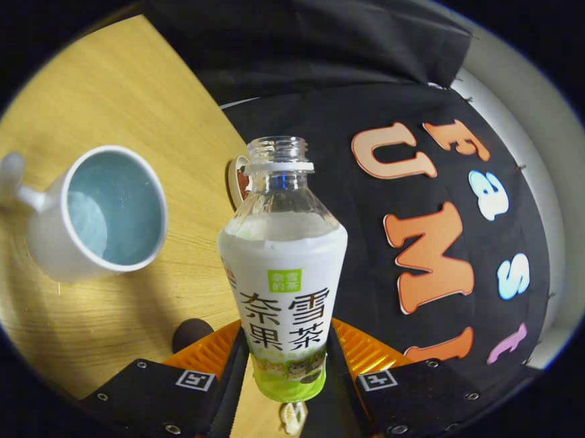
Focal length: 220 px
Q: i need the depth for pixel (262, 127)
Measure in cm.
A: The depth is 82.8 cm.
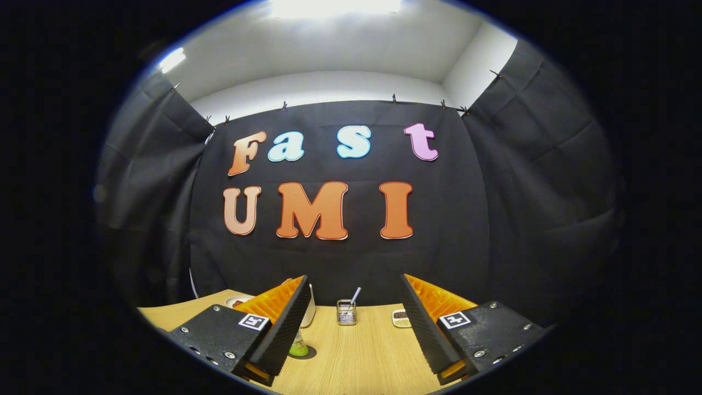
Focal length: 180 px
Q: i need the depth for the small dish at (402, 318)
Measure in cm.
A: The depth is 50.2 cm.
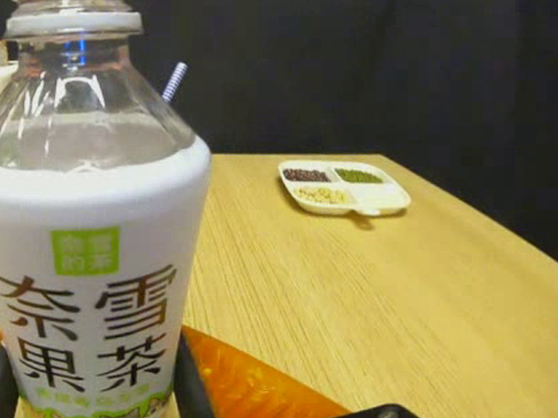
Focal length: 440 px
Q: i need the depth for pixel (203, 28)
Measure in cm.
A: The depth is 57.7 cm.
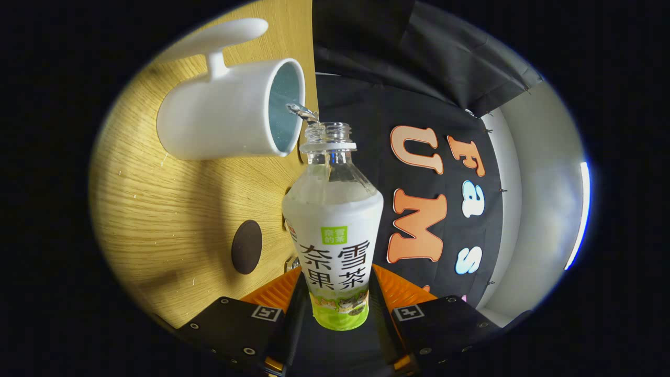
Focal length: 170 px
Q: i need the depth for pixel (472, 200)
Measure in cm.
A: The depth is 73.0 cm.
